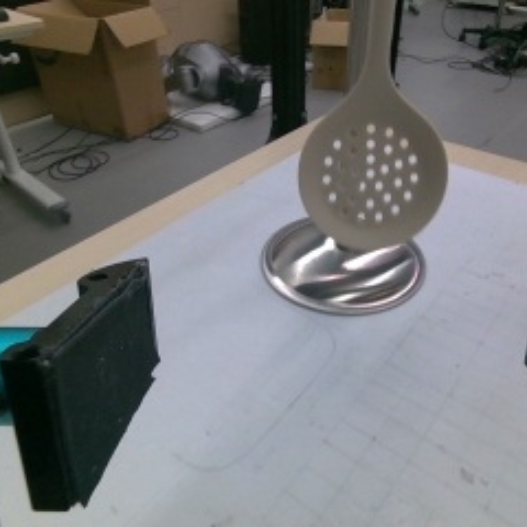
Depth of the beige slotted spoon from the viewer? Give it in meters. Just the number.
0.330
